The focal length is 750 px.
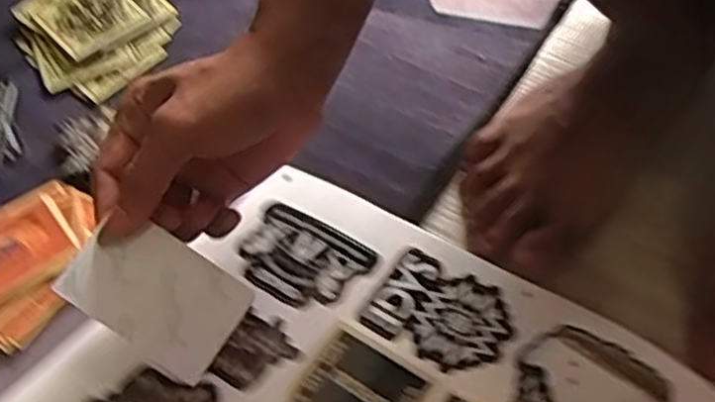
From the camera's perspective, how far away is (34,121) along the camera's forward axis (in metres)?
0.528

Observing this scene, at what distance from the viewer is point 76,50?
1.802 feet

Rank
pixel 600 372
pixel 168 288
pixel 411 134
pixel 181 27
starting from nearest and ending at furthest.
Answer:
pixel 168 288, pixel 600 372, pixel 411 134, pixel 181 27

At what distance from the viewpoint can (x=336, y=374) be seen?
1.284ft

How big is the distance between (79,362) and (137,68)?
239 millimetres

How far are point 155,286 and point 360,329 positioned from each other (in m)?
0.114

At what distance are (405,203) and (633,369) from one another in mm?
163

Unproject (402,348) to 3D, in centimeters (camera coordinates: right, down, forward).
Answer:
(2.4, 7.8, 40.1)

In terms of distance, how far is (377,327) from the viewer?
40.8 centimetres

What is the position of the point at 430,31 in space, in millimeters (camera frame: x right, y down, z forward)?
(54, -126, 568)

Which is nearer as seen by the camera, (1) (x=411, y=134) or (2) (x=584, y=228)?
(2) (x=584, y=228)

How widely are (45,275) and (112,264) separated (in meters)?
0.110

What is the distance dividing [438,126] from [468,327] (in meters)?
0.164

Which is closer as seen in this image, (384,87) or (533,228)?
(533,228)

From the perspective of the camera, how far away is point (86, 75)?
0.541 m

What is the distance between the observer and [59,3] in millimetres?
576

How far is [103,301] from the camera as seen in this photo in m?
0.353

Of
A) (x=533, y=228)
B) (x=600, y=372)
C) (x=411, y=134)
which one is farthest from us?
(x=411, y=134)

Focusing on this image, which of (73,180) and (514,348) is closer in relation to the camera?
(514,348)

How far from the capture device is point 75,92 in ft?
1.764

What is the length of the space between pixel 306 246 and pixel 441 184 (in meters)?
0.107

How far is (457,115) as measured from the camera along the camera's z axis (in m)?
0.525

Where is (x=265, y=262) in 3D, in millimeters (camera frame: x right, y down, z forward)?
(-53, 36, 430)
